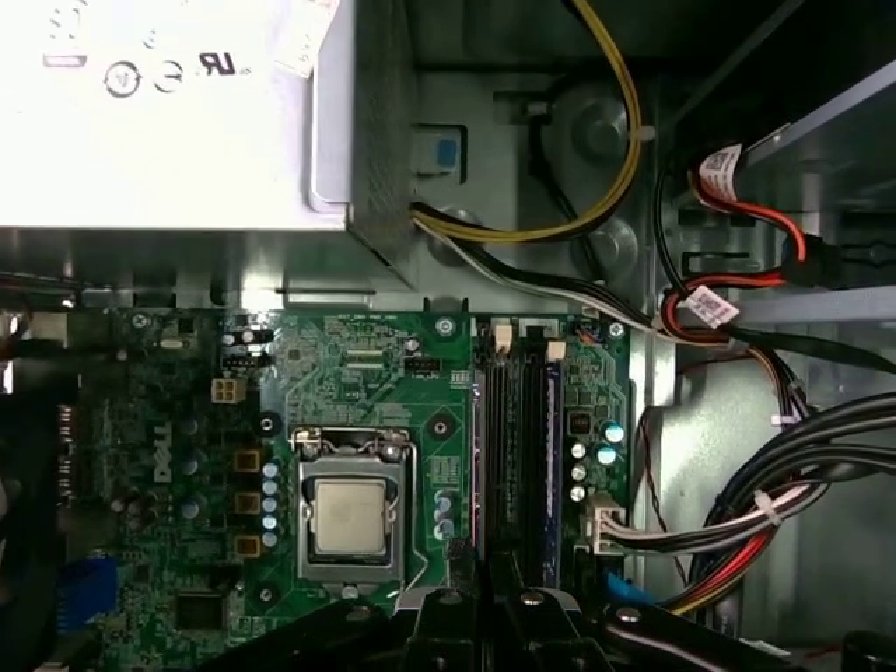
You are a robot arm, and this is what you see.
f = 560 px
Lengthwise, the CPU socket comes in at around 3 in.
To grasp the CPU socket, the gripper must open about 2 in.
